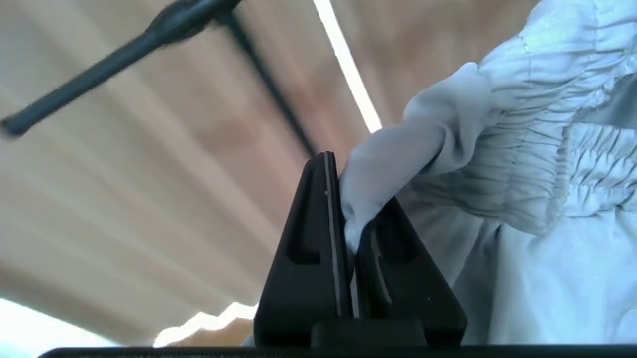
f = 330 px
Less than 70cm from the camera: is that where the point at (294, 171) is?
no
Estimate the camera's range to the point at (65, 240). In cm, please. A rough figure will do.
98
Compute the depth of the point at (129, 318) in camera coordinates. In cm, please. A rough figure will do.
136
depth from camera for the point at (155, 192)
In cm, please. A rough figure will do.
88
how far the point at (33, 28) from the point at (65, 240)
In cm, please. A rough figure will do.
64
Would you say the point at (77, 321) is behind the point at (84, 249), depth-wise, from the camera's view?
yes
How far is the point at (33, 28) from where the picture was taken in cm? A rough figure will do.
61
